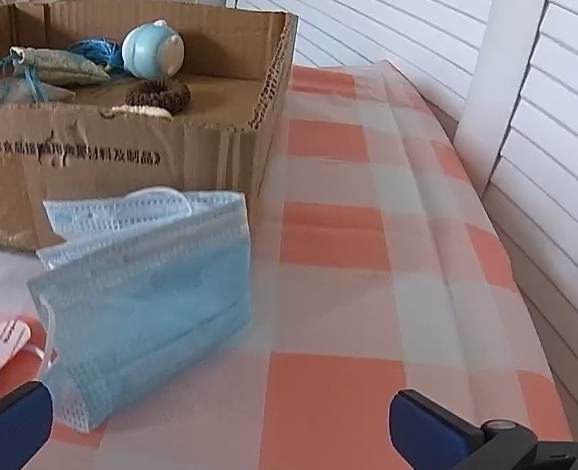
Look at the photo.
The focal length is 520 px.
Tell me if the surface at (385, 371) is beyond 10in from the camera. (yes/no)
no
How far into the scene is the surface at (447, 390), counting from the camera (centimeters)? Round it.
20cm
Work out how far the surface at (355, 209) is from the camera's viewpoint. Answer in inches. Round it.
12in
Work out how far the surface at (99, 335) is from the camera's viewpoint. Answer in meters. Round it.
0.17m
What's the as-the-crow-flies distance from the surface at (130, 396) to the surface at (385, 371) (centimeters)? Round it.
10cm
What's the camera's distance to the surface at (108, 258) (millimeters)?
174mm
